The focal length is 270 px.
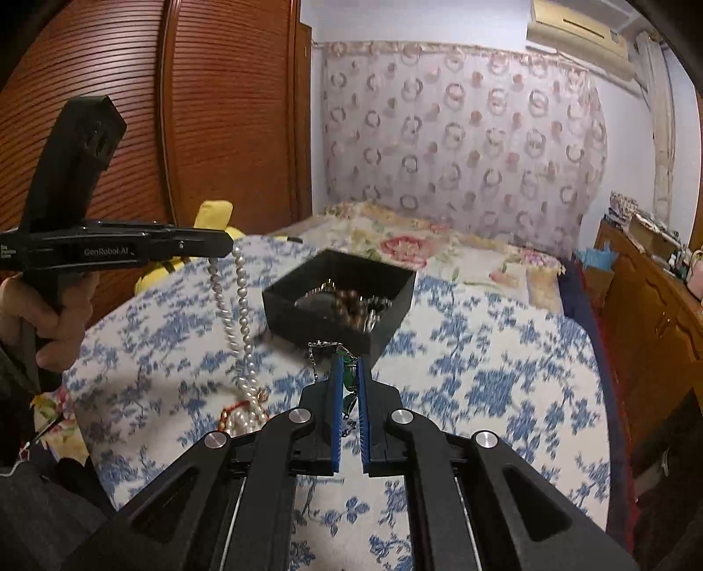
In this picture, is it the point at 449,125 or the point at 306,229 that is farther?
the point at 449,125

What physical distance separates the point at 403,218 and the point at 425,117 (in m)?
0.96

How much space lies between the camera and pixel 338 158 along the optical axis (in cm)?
212.3

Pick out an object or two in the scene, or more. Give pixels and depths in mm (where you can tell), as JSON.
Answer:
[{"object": "wooden wardrobe", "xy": [154, 110], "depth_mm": 565}, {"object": "bedspread", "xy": [285, 373], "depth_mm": 257}, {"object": "black open box", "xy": [396, 281]}]

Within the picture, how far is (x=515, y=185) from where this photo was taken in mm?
1594

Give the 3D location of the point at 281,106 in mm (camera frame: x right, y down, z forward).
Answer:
(-336, -929, 1062)

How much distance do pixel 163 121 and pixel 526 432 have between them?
44.62 inches

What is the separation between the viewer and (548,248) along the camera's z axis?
5.406ft

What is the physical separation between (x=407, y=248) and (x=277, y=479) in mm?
1189

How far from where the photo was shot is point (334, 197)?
234.2 centimetres

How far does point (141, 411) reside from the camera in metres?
0.20

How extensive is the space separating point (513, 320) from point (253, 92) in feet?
4.12

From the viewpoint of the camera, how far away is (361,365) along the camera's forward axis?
0.364ft

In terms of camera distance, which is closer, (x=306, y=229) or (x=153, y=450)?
(x=153, y=450)

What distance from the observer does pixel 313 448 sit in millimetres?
67

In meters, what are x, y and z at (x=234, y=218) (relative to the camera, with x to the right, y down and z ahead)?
(-0.503, -0.337, 1.067)

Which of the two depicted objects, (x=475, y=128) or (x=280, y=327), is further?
(x=475, y=128)

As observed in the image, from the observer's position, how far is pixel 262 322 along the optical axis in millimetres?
322
